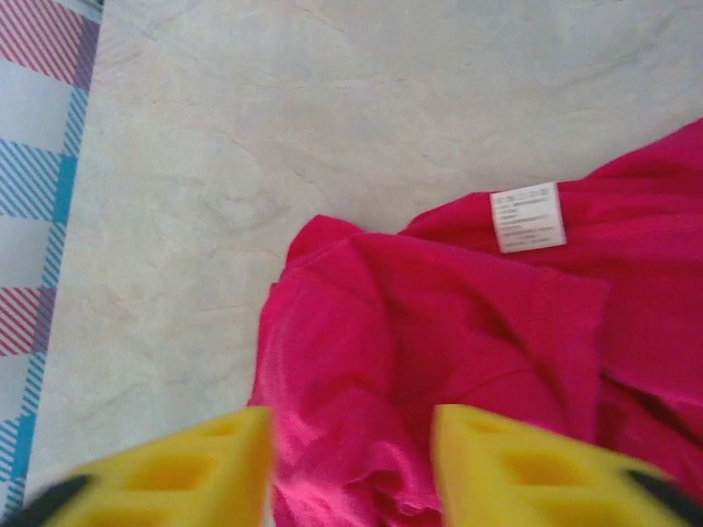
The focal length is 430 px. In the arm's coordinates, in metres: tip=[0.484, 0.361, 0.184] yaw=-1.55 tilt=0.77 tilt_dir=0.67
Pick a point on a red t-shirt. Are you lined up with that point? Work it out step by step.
Red t-shirt: at (461, 362)
Spot straight below the gripper: (474, 374)
Gap right in the picture ≈ -0.006 m
Gap up in the picture ≈ 0.005 m
Picture right, in the arm's axes = (cos(yaw), sin(yaw)) = (cos(-1.55), sin(-1.55)) = (0.021, -1.000)
Picture up, in the arm's axes = (-sin(yaw), cos(yaw)) = (1.000, 0.021)
Move = gap right × picture right + gap up × picture up = -0.006 × (0.021, -1.000) + 0.005 × (1.000, 0.021) = (0.005, 0.006) m
New position = tip + move = (0.484, 0.361) + (0.005, 0.006) = (0.489, 0.367) m
Length of the move = √(0.005² + 0.006²) = 0.008 m
Lined up (within 0.02 m)? 0.008 < 0.02, so yes
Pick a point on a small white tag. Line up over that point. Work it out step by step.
Small white tag: at (527, 217)
Spot straight below the gripper: (474, 374)
Gap right in the picture ≈ 0.019 m
Gap up in the picture ≈ 0.072 m
Picture right, in the arm's axes = (cos(yaw), sin(yaw)) = (cos(-1.55), sin(-1.55)) = (0.021, -1.000)
Picture up, in the arm's axes = (-sin(yaw), cos(yaw)) = (1.000, 0.021)
Move = gap right × picture right + gap up × picture up = 0.019 × (0.021, -1.000) + 0.072 × (1.000, 0.021) = (0.072, -0.017) m
New position = tip + move = (0.484, 0.361) + (0.072, -0.017) = (0.556, 0.344) m
Length of the move = √(0.072² + (-0.017)²) = 0.074 m
Lined up already (within 0.02 m)? 0.074 ≥ 0.02, so no
